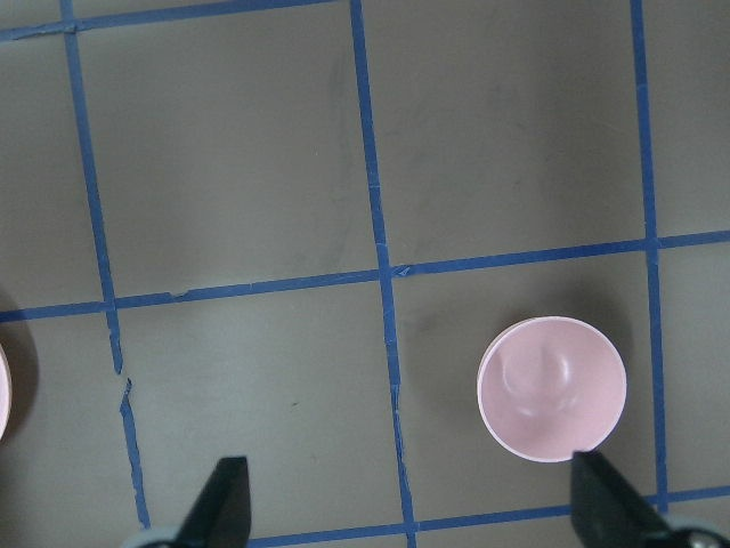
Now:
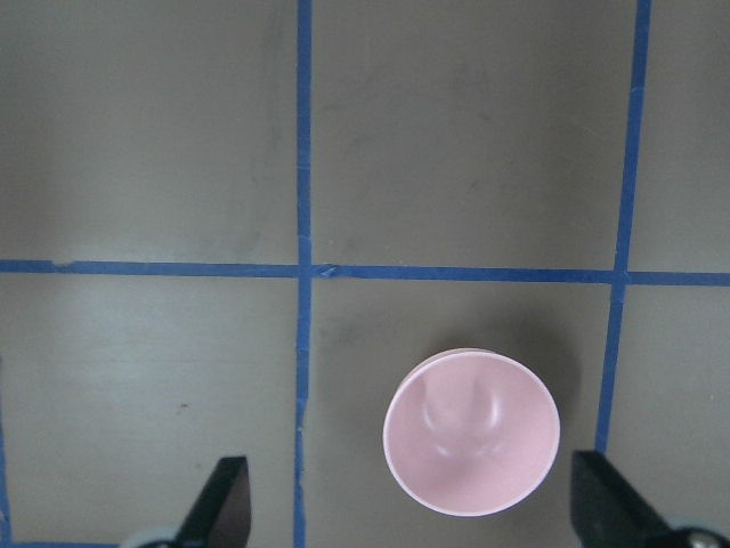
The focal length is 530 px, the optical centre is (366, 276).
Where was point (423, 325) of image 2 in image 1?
[491, 307]
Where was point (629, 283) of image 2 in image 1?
[660, 248]
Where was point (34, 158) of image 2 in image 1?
[150, 208]
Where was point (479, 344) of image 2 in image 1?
[542, 314]
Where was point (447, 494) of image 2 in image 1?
[536, 447]
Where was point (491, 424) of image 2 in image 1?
[563, 382]
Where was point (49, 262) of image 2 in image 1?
[168, 293]
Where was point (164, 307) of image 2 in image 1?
[270, 320]
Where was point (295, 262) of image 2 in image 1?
[376, 266]
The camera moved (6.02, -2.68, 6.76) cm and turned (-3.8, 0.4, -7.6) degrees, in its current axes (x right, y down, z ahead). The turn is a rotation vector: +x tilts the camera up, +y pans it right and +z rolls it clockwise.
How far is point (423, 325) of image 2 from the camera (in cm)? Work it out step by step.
Same point in image 1: (491, 307)
Lens distortion: small
Without the rotation = (491, 307) rotated by (3.8, -0.4, 7.6) degrees = (484, 288)
Disparity in x = 484 - 423 = 61 px
Pixels from centre = 484 - 366 = 118 px
Depth = (focal length * move right - pixels from centre * move ahead) / disparity = (530 * 6.02 - 118 * 6.76) / 61 = (3190.6 - 797.68) / 61 = 2392.92 / 61 = 39.2 cm
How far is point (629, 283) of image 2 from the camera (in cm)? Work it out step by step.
Same point in image 1: (660, 248)
Lens distortion: small
Without the rotation = (660, 248) rotated by (3.8, -0.4, 7.6) degrees = (660, 252)
Disparity in x = 660 - 629 = 31 px
Pixels from centre = 660 - 366 = 294 px
Depth = (focal length * move right - pixels from centre * move ahead) / disparity = (530 * 6.02 - 294 * 6.76) / 31 = (3190.6 - 1987.44) / 31 = 1203.16 / 31 = 38.8 cm
